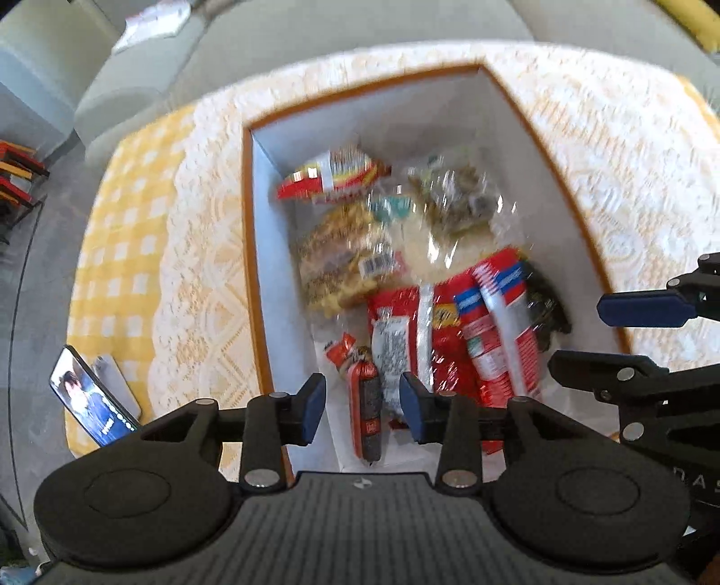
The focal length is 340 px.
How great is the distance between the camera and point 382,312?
24.1cm

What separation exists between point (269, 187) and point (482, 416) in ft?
0.85

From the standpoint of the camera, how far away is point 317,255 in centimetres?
27.8

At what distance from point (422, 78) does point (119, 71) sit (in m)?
0.77

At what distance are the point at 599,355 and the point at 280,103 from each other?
0.47 meters

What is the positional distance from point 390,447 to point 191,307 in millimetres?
256

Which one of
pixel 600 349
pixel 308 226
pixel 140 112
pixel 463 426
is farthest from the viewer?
pixel 140 112

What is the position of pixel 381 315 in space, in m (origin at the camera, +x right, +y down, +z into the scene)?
(0.015, 0.011, 0.241)

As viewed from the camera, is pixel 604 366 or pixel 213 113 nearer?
pixel 604 366

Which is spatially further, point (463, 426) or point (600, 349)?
point (600, 349)

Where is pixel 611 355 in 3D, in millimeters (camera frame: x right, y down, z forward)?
(96, 21, 101)

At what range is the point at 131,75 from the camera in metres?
0.50

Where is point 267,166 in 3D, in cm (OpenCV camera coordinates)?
(-8.6, -12.5, 28.6)

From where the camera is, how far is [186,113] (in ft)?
1.48

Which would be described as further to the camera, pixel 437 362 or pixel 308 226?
pixel 308 226

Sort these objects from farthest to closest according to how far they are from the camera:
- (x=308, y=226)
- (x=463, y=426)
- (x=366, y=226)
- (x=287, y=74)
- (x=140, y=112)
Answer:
1. (x=140, y=112)
2. (x=287, y=74)
3. (x=308, y=226)
4. (x=366, y=226)
5. (x=463, y=426)

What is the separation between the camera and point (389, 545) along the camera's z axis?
0.04 meters

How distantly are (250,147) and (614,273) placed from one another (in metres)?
0.35

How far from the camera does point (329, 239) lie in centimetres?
27.2

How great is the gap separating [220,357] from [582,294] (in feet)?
1.06

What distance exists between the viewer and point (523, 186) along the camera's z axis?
0.791 ft

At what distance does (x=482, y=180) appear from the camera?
264 millimetres

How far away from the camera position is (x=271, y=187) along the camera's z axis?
0.28 meters
